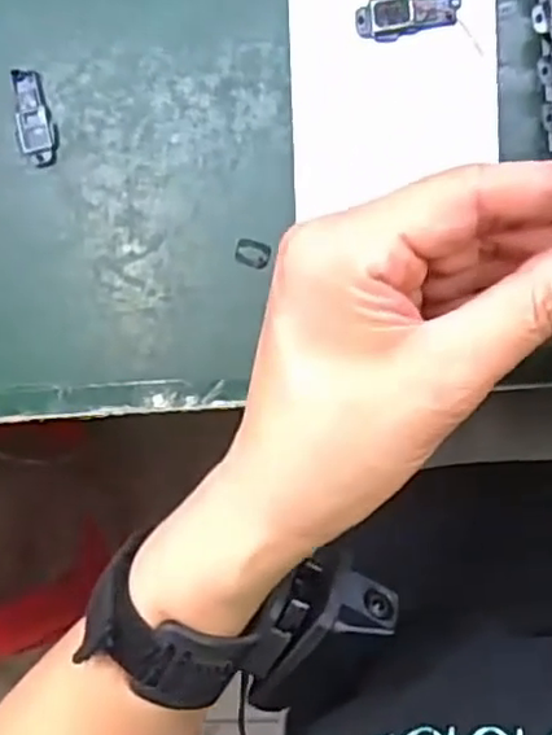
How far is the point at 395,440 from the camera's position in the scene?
0.210 metres

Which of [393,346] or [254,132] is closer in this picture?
[393,346]

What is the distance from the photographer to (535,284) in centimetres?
20.8

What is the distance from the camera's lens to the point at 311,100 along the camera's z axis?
318 millimetres

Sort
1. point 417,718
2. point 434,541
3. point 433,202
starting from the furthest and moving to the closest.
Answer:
point 434,541 > point 417,718 > point 433,202

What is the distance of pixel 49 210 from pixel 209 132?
7.6 cm

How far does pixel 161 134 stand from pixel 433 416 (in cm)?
19.0

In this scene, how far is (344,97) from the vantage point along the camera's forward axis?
31.5 centimetres

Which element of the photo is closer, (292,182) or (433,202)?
(433,202)

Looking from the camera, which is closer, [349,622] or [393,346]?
[393,346]

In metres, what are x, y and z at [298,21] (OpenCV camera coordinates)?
(0.009, -0.137, 0.317)

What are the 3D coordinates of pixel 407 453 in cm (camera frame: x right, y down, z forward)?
(3.5, 2.3, 21.2)

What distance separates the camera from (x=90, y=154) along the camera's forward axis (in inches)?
13.44

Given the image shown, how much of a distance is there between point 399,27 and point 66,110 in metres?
0.143

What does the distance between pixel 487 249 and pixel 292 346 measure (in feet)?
0.209

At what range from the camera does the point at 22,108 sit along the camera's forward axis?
0.345 metres

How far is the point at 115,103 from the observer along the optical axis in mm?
339

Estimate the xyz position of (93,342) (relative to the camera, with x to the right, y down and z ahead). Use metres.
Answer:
(-0.077, -0.010, 0.345)

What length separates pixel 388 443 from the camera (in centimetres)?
20.9

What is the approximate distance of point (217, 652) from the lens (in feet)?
0.831

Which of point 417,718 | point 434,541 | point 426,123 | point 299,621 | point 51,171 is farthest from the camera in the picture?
point 434,541

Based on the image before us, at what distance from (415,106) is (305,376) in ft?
0.500

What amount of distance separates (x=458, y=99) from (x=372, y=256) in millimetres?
139
